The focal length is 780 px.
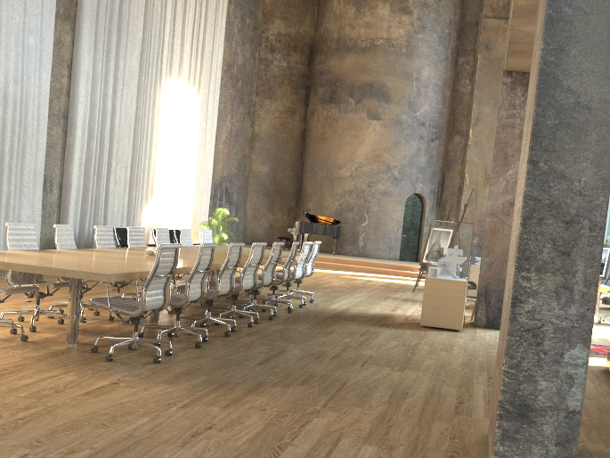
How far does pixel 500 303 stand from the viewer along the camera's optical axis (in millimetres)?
11607

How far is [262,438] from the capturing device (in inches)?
185

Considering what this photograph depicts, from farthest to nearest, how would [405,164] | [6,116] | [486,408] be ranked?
[405,164] → [6,116] → [486,408]

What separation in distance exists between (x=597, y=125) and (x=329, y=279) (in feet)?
48.7

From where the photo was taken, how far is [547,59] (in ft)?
13.5

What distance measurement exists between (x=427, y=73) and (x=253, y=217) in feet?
24.6

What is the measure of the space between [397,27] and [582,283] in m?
22.5

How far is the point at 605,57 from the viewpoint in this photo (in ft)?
13.3

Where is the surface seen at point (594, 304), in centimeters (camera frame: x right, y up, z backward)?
(154, -40, -405)

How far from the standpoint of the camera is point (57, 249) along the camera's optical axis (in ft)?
28.5

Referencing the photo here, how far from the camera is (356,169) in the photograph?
25717 millimetres

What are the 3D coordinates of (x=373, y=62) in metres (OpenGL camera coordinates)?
(2.23, 5.33, -25.62)

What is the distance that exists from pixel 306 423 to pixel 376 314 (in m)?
7.11

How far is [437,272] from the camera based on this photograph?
25.0m

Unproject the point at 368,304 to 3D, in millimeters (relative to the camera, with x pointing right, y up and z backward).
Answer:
(1108, -1318, -13611)

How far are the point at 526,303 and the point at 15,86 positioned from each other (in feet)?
37.1

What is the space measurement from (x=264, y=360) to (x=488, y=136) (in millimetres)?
12580

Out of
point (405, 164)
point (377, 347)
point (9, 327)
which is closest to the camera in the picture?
point (9, 327)

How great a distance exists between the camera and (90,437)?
4.46m

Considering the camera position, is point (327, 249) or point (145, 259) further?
point (327, 249)

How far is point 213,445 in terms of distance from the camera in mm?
4471

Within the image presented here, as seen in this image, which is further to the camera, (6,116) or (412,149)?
(412,149)
